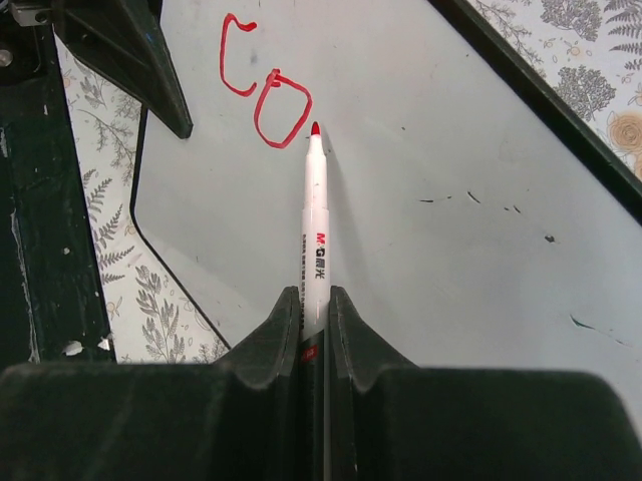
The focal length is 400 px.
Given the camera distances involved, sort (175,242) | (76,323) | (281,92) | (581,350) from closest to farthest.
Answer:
(581,350) → (281,92) → (175,242) → (76,323)

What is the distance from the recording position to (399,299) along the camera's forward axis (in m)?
0.172

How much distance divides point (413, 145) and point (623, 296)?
0.078m

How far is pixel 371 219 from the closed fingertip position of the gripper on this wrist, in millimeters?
39

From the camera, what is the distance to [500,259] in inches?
5.27

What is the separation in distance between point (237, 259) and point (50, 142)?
277mm

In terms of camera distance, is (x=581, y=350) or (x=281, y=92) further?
(x=281, y=92)

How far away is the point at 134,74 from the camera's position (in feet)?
0.686

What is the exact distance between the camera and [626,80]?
0.385 meters

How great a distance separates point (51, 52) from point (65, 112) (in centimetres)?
7.1

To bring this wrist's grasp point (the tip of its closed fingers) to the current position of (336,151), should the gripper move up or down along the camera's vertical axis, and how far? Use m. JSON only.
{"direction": "up", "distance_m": 0.056}

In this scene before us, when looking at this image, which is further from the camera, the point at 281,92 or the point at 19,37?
the point at 19,37

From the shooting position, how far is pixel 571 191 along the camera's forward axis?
0.111 m

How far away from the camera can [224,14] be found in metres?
0.164

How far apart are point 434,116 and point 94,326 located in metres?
0.355

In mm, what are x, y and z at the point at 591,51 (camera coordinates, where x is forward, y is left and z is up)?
(391, -271, 194)

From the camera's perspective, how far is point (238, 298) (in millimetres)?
277

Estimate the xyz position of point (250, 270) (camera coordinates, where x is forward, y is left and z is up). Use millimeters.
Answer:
(248, 45, -16)

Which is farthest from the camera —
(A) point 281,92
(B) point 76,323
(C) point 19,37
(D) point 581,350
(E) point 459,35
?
(C) point 19,37

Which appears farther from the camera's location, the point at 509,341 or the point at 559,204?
the point at 509,341

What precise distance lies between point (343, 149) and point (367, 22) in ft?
0.149

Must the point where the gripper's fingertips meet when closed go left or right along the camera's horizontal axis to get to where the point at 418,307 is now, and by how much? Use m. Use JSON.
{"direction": "right", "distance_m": 0.043}

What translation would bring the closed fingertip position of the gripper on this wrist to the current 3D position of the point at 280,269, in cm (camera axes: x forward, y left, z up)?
(7.5, 2.2, 0.5)

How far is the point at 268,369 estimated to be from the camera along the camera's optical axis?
7.2cm

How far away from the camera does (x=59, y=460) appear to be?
2.8 centimetres

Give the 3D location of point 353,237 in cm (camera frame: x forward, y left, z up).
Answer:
(17.3, -1.4, 0.3)

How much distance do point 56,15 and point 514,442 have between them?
0.866 feet
